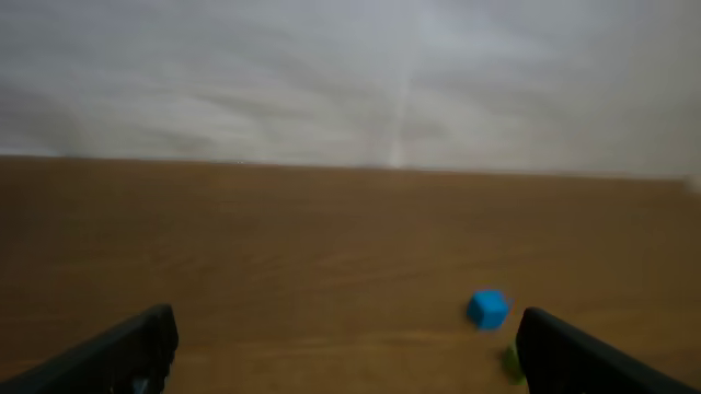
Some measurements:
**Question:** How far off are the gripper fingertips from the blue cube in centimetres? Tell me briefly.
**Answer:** That's about 28.9 centimetres.

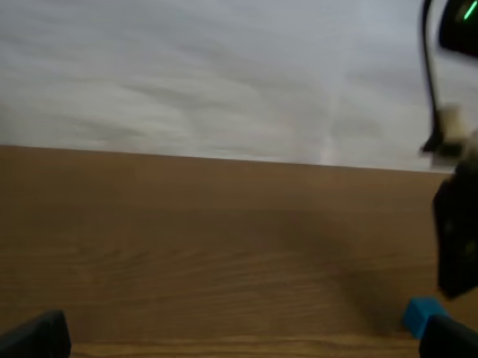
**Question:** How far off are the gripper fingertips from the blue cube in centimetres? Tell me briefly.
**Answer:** That's about 30.1 centimetres.

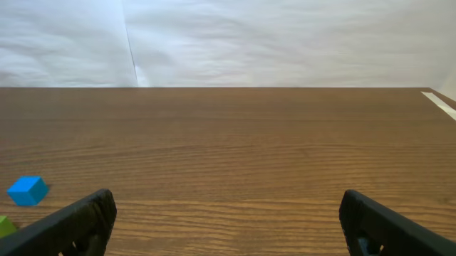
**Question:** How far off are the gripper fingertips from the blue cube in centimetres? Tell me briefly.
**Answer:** That's about 32.1 centimetres.

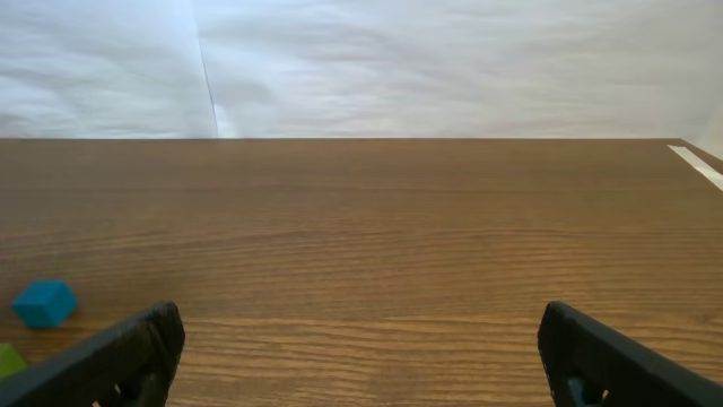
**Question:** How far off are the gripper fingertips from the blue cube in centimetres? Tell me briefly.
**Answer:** That's about 32.1 centimetres.

